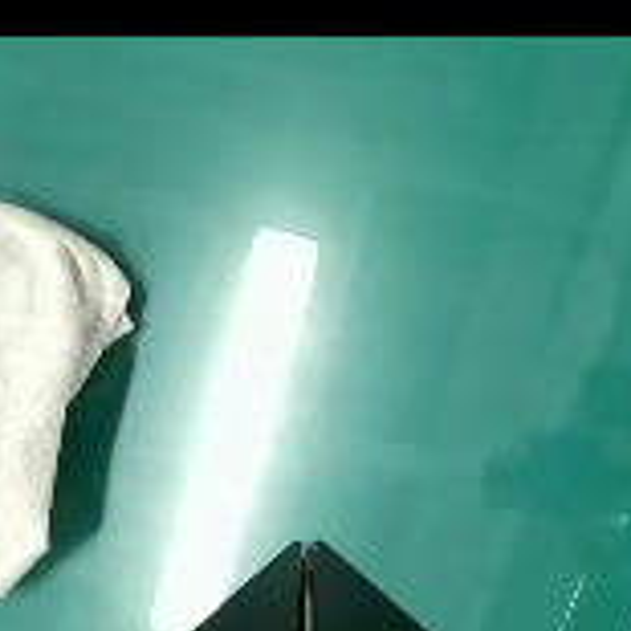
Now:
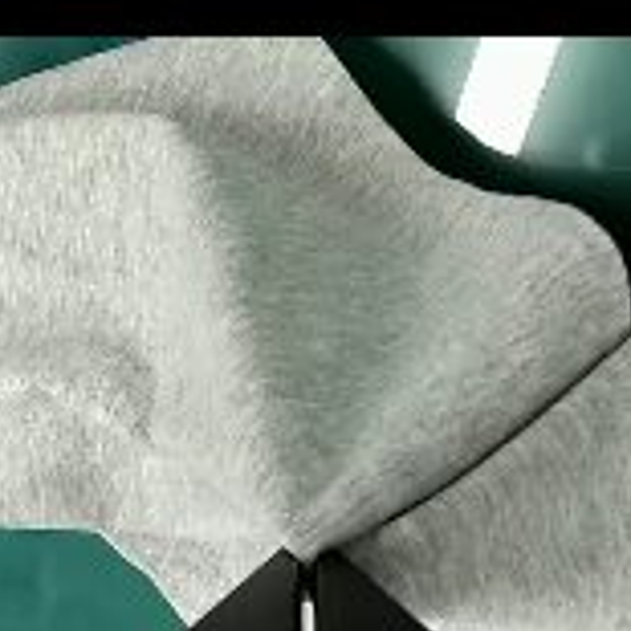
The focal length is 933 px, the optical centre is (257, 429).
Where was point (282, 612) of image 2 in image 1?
on the gripper
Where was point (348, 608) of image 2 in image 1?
on the gripper
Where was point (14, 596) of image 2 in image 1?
out of view
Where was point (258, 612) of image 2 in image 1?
on the gripper
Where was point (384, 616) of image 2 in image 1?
on the gripper
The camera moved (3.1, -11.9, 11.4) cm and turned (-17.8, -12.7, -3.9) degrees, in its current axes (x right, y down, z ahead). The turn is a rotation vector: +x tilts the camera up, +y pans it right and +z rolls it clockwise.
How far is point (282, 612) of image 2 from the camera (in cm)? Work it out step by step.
In image 1: it moves with the camera, so can't triangulate
Depth ~ 13.5 cm
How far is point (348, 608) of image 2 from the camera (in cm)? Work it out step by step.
In image 1: it moves with the camera, so can't triangulate
Depth ~ 13.9 cm
